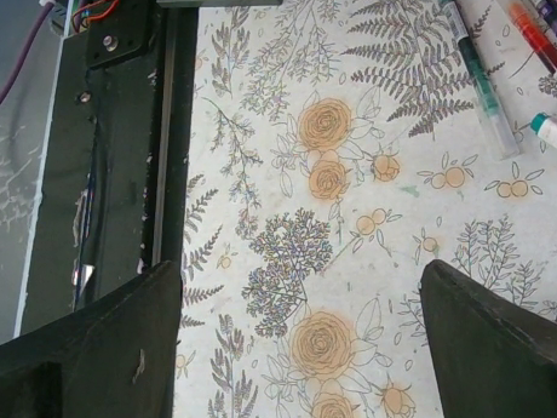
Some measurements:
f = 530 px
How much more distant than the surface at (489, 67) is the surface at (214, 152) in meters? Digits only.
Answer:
0.082
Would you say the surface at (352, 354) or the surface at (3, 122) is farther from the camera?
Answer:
surface at (3, 122)
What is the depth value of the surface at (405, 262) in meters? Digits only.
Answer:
0.307
